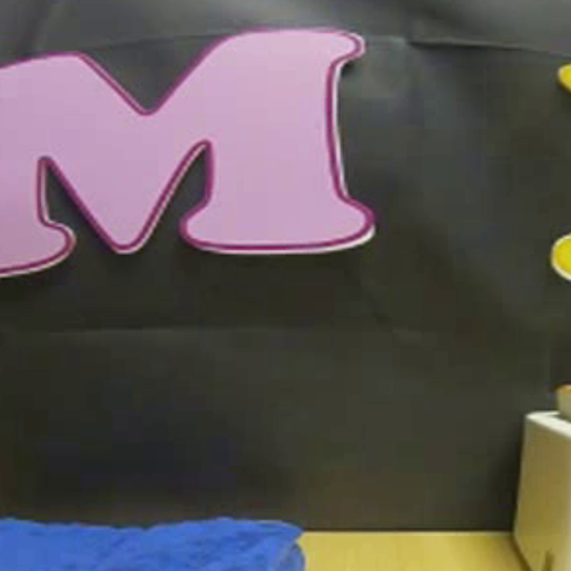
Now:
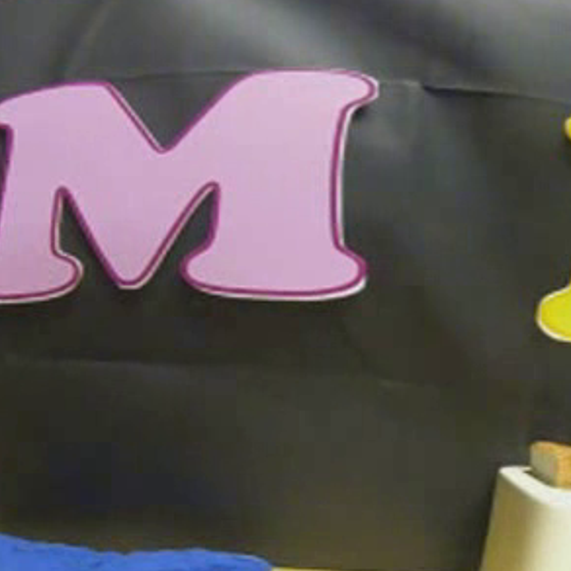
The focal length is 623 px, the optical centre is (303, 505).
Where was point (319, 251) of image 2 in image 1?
[323, 202]
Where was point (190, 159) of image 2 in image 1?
[177, 120]
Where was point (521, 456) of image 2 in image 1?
[547, 401]
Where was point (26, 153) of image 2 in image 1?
[2, 127]
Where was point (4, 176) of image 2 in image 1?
out of view
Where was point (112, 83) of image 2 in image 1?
[86, 53]
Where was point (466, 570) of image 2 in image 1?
[501, 522]
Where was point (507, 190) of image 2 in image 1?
[506, 138]
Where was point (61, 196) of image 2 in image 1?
[44, 165]
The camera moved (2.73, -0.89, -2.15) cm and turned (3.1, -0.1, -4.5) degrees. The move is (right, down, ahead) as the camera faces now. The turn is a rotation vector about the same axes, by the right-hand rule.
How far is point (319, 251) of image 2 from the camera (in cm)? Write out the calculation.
Match in image 1: (323, 202)
Lens distortion: too large to triangulate
Depth by eye ≈ 52.3 cm
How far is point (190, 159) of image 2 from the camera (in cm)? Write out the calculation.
Match in image 1: (177, 120)
Lens distortion: too large to triangulate
Depth by eye ≈ 49.8 cm
